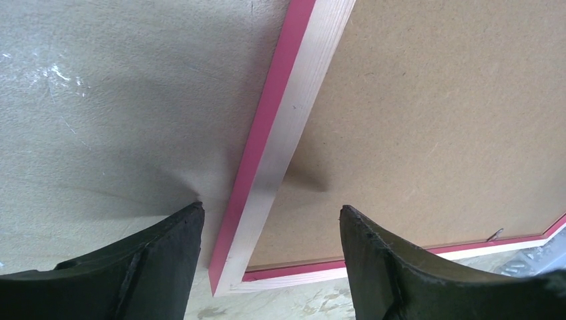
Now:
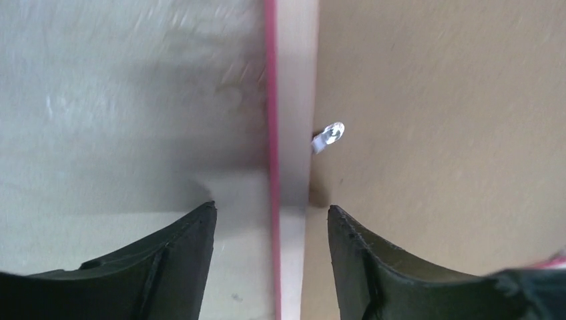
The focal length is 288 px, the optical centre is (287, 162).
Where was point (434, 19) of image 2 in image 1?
out of view
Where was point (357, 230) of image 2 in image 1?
on the gripper
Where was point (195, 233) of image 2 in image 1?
on the gripper
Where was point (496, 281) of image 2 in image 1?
on the gripper
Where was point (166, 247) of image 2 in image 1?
on the gripper
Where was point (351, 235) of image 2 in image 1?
on the gripper
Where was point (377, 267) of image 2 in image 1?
on the gripper
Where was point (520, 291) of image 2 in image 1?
on the gripper
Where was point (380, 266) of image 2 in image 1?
on the gripper
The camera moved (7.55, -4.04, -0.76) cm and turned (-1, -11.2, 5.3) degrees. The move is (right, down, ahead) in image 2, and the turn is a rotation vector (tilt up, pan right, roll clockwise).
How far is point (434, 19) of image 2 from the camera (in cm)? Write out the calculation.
Same point in image 1: out of view, so can't triangulate
Depth by eye ≈ 12.0 cm
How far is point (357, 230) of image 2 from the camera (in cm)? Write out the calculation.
Same point in image 1: it moves with the camera, so can't triangulate
Depth by eye ≈ 10.6 cm
